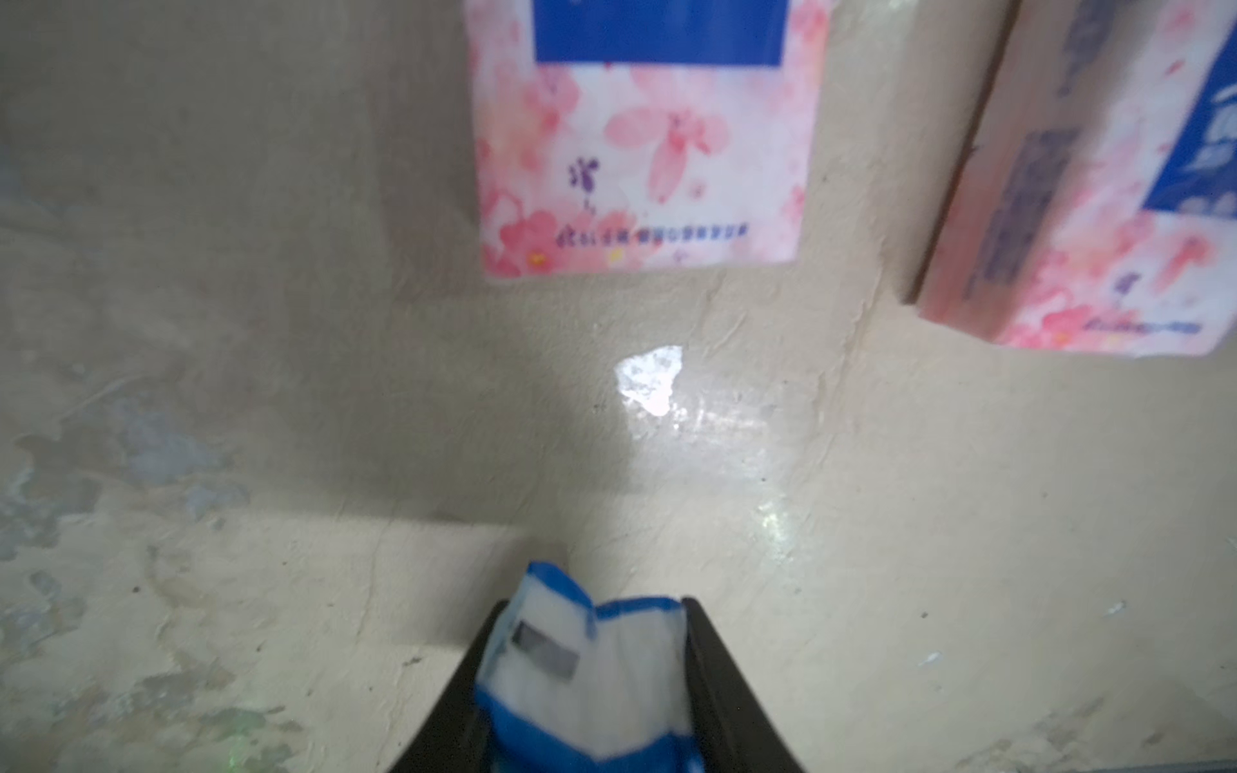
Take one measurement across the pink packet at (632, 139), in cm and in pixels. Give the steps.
True size: about 4.6 cm
Opposite edges: (475, 139), (811, 139)
Size in the image = 811 - 475 = 336 px
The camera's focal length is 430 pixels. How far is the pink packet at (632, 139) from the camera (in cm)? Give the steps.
Distance from the camera = focal length * true size / size in the image = 430 * 4.6 / 336 = 5.9 cm
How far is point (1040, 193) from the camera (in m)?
0.08
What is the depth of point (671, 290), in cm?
9.6
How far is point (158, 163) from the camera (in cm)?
7.4
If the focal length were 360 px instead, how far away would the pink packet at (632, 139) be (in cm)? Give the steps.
Distance from the camera = focal length * true size / size in the image = 360 * 4.6 / 336 = 4.9 cm
